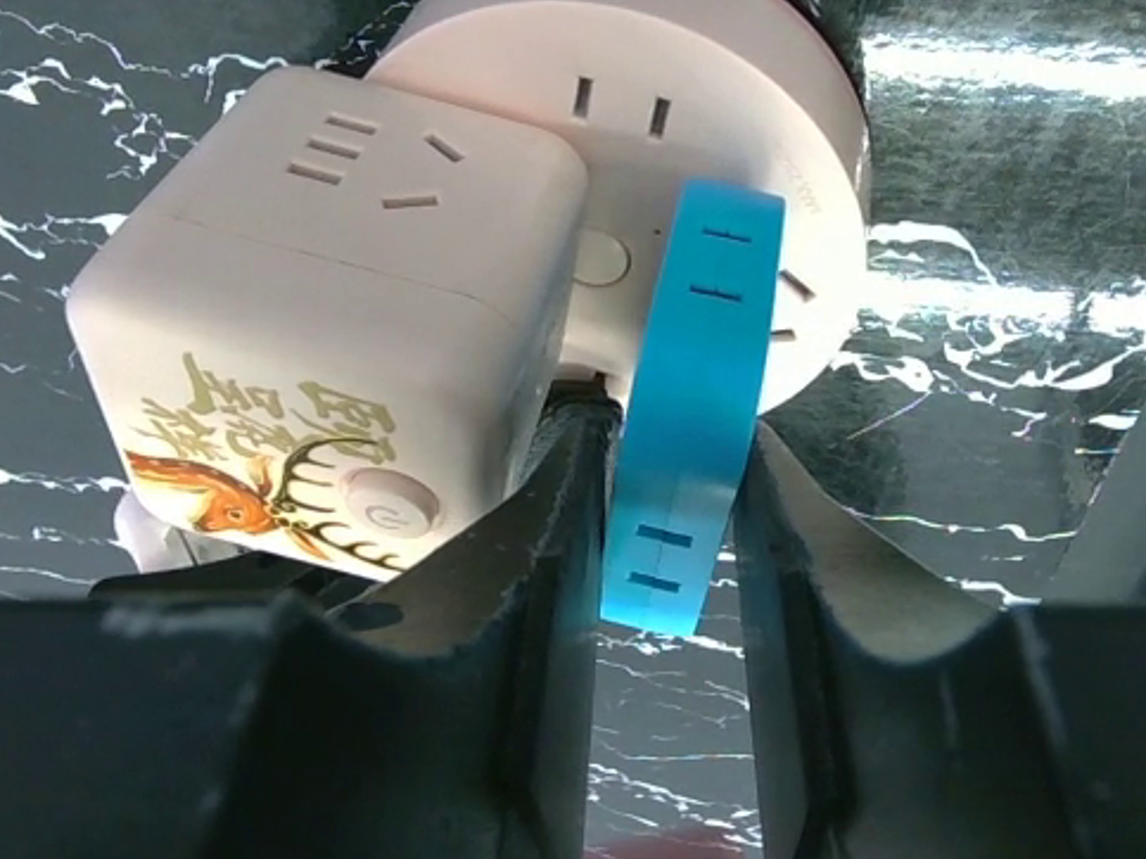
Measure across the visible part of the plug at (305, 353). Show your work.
Actual span ≈ 7.2 cm
Endpoints: (255, 546), (376, 87)
Span in the image = √((376 − 255)² + (546 − 87)²) = 475 px
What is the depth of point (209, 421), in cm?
12.1
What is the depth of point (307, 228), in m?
0.12
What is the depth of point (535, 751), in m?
0.07
